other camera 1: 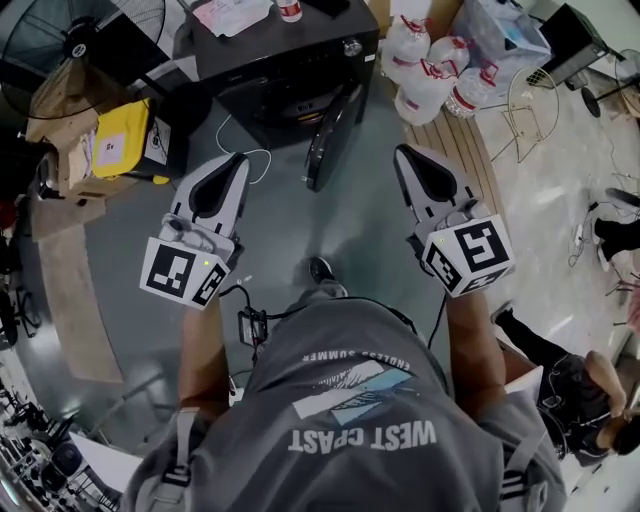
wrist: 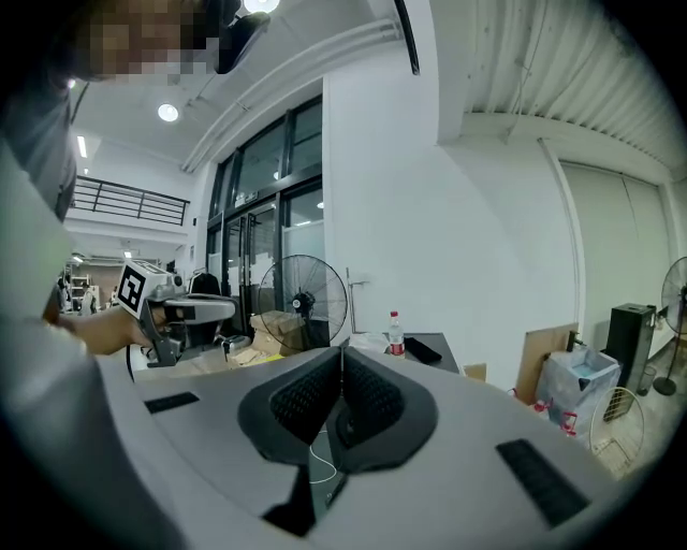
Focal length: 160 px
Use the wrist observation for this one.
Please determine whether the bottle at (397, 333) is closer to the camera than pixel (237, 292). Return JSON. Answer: {"answer": true}
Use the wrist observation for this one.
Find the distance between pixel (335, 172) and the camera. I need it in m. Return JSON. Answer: {"answer_m": 1.50}
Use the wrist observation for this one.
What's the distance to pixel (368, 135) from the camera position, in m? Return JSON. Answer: {"answer_m": 1.35}
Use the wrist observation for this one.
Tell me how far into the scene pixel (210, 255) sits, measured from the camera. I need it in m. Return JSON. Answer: {"answer_m": 3.21}
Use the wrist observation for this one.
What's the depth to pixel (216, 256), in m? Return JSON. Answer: {"answer_m": 3.08}
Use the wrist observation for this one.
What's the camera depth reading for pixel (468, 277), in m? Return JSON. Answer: {"answer_m": 1.04}
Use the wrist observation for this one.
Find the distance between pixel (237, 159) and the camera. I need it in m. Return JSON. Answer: {"answer_m": 2.94}
